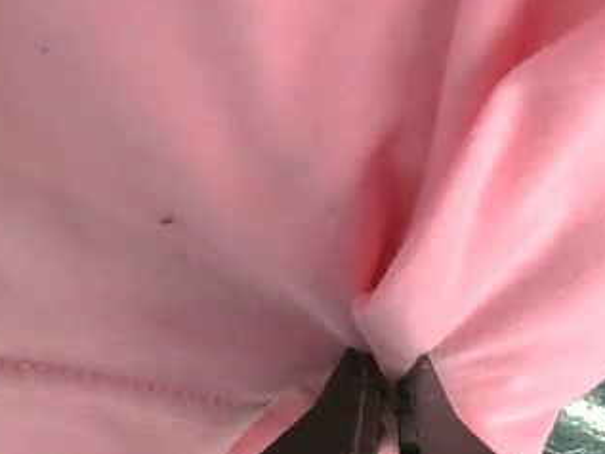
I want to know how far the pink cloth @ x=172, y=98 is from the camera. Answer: 11.2 cm, roughly.
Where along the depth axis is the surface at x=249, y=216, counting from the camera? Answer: Close to 12.3 cm.
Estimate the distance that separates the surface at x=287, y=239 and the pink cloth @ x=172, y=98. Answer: My estimate is 2.9 cm.
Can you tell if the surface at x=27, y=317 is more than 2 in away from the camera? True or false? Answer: true
